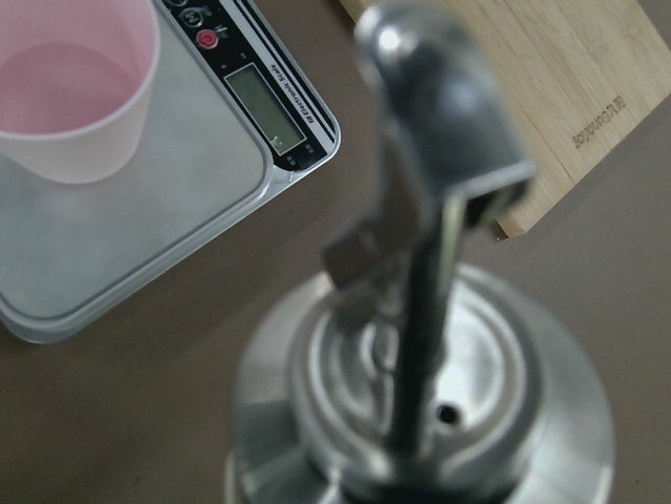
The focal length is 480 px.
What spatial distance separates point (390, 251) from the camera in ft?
0.385

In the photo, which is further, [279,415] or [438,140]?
[279,415]

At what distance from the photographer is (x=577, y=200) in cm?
37.7

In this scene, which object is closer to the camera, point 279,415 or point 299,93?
point 279,415

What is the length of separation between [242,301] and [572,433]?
0.181m

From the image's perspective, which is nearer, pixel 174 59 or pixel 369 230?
pixel 369 230

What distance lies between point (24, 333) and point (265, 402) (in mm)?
139

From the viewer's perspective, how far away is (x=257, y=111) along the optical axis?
0.915 feet

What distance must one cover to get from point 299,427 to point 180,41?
211 millimetres

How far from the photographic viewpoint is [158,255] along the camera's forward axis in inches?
9.23

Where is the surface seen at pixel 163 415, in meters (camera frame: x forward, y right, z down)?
(0.259, -0.093, 0.088)

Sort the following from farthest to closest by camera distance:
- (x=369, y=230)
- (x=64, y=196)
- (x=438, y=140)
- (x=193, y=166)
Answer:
(x=193, y=166)
(x=64, y=196)
(x=369, y=230)
(x=438, y=140)

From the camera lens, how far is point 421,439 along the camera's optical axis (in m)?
0.128

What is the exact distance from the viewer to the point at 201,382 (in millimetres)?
268

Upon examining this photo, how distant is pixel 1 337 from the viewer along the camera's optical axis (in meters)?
0.240

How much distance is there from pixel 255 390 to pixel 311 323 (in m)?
0.034

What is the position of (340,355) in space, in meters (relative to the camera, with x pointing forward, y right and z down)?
(0.139, 0.001, 0.030)

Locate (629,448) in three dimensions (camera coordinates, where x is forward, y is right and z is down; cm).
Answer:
(35.8, 21.7, 14.7)

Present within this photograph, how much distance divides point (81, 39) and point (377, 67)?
158 millimetres

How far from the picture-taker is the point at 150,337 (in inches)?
10.33

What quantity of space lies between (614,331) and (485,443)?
0.975 feet

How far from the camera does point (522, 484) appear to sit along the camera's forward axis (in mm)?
131

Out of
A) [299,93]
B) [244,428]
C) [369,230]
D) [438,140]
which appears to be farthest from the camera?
[299,93]
